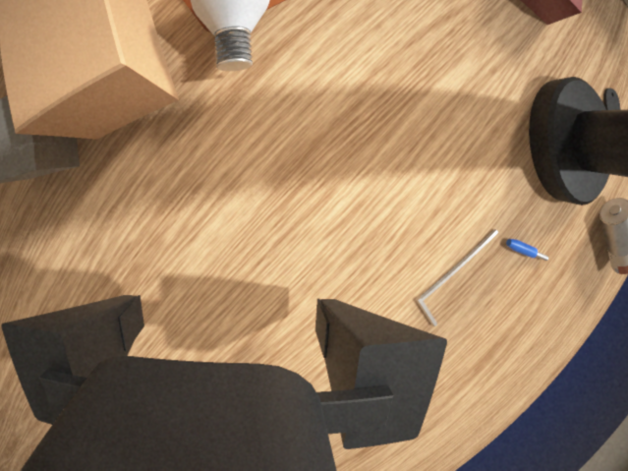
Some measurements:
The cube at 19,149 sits 5.1 in from the gripper's fingertips.
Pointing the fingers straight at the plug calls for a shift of 7.5 in right and 1.0 in up.
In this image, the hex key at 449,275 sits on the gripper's right.
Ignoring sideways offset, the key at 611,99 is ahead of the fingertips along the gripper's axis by 0.6 in.
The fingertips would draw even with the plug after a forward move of 0.5 in.
